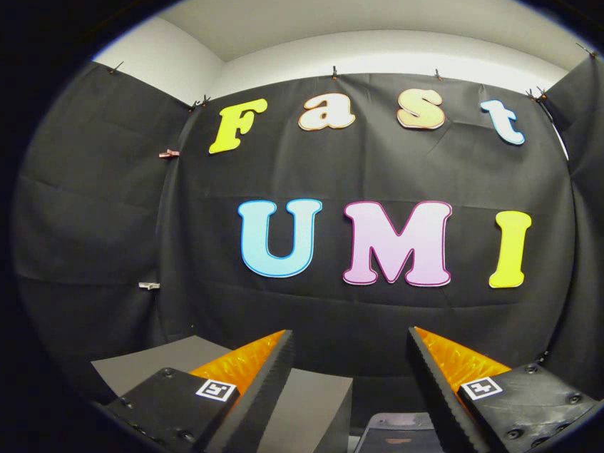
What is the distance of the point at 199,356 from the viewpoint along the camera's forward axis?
1.175 feet

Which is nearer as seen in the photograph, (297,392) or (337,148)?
(297,392)

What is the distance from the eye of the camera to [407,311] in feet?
2.204

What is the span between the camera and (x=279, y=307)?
83.4 cm

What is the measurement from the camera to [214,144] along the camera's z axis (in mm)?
1084

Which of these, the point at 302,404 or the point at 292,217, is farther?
the point at 292,217

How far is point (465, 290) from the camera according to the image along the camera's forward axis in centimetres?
61.1

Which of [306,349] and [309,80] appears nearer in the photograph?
[306,349]

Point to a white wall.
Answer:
(383, 48)

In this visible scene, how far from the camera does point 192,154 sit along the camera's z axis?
1132 millimetres

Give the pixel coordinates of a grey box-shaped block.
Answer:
(307, 420)

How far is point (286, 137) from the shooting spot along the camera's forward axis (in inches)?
36.96

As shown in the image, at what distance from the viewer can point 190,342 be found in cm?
42.2

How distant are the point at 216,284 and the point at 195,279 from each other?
0.142m

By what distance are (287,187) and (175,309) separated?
35.13 inches

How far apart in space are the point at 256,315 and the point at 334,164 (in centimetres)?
73.7

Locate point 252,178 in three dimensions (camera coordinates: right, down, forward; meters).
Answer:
(-0.217, -0.230, 0.961)

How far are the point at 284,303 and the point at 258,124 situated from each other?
0.907 meters

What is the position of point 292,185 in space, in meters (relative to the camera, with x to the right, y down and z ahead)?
(-0.042, -0.182, 0.891)
